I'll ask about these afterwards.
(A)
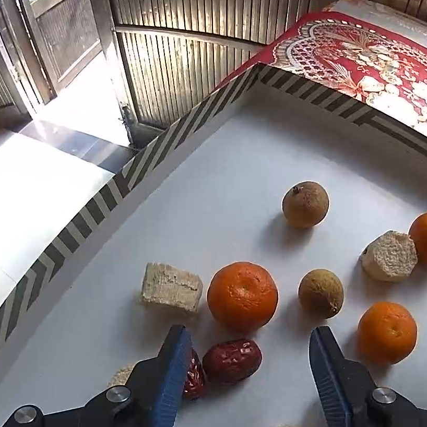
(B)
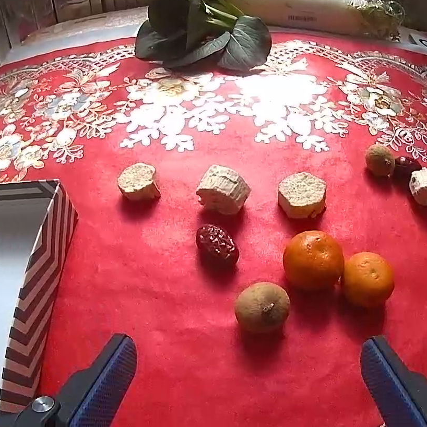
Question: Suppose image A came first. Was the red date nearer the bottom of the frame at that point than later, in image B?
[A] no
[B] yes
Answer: B

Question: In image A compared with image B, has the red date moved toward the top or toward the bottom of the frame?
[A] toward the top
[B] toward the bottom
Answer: B

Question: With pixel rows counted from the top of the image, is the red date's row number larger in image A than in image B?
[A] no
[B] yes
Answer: B

